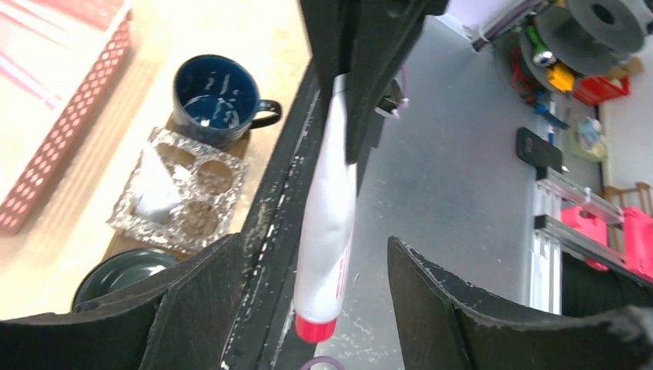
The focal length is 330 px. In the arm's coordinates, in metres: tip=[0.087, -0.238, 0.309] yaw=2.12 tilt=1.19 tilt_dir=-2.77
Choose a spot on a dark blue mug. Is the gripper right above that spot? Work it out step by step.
Dark blue mug: pixel (219, 103)
Where the gripper would land: (228, 275)
Error right in the picture ≈ -0.037 m
Error up in the picture ≈ 0.210 m
Picture right, in the arm's axes = (cos(yaw), sin(yaw)) = (cos(2.12), sin(2.12)) = (-0.522, 0.853)
Picture up, in the arm's axes = (-sin(yaw), cos(yaw)) = (-0.853, -0.522)
Move = error right * picture right + error up * picture up = -0.037 * (-0.522, 0.853) + 0.210 * (-0.853, -0.522) = (-0.160, -0.141) m
Goal = tip + move = (0.087, -0.238) + (-0.160, -0.141) = (-0.073, -0.379) m
Distance to move = sqrt((-0.160)^2 + (-0.141)^2) = 0.213 m
Lined up (within 0.02 m)? 0.213 >= 0.02, so no
